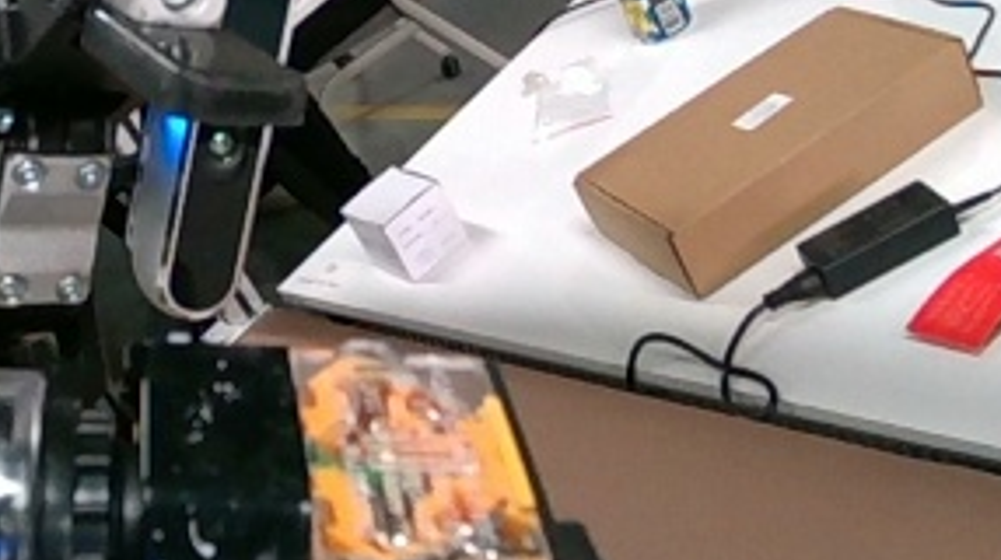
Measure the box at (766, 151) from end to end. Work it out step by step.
Real size ≈ 30.6 cm
Edge pixels: (623, 247), (944, 33)
Size in the image = sqrt((944 - 623)^2 + (247 - 33)^2) = 386 px
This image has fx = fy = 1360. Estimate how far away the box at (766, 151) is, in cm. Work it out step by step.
Depth = focal length * real size / size in the image = 1360 * 30.6 / 386 = 107.8 cm
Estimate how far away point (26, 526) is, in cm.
13.5
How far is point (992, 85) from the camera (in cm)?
109.2
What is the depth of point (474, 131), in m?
1.469
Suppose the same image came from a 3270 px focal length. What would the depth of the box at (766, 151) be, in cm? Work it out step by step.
Depth = focal length * real size / size in the image = 3270 * 30.6 / 386 = 259.2 cm
